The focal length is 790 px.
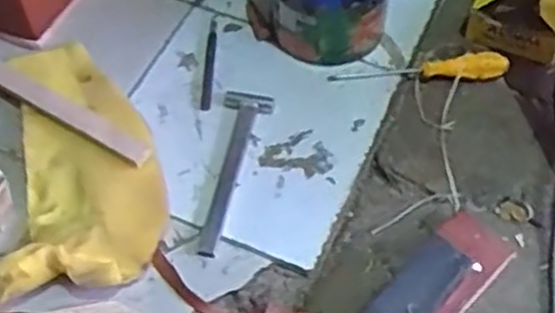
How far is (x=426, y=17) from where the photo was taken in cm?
103.2

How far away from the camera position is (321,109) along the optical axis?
0.94 m

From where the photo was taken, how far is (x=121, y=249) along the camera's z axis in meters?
0.80

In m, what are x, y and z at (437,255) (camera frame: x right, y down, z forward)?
(0.160, 0.099, 0.791)

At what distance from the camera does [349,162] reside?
0.91 m

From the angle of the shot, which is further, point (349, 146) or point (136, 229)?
point (349, 146)

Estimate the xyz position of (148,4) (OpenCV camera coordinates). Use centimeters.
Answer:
(-17.0, -20.1, 103.8)

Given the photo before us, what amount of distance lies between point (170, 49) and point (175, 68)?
3.2 cm

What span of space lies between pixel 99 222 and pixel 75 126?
0.13 m

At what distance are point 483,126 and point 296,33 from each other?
0.25 meters

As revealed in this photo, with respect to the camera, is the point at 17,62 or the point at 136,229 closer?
the point at 136,229

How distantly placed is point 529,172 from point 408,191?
0.463 feet

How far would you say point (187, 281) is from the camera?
81.1 cm

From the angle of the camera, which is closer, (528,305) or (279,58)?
(528,305)

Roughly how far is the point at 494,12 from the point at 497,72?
0.255ft

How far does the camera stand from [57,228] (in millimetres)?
821

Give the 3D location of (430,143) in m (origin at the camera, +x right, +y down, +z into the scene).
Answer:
(0.179, -0.015, 0.926)

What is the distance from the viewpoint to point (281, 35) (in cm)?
96.9

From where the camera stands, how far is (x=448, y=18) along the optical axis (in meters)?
1.05

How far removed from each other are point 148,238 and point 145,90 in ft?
0.68

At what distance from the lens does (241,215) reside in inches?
33.56
